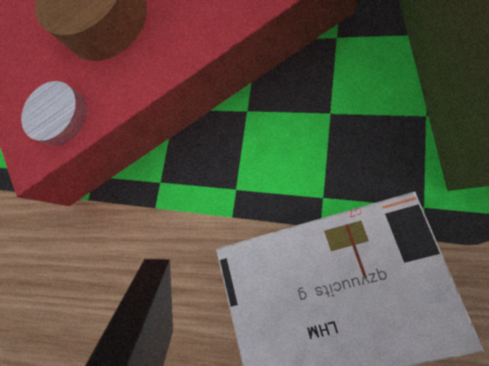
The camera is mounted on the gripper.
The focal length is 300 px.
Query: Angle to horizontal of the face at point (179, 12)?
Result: 0 deg
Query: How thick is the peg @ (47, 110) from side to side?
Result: 3 centimetres
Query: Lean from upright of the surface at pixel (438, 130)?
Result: 0 deg
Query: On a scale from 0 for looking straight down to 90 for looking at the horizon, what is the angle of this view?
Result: 18 deg
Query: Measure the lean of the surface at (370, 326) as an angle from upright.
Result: 90 deg
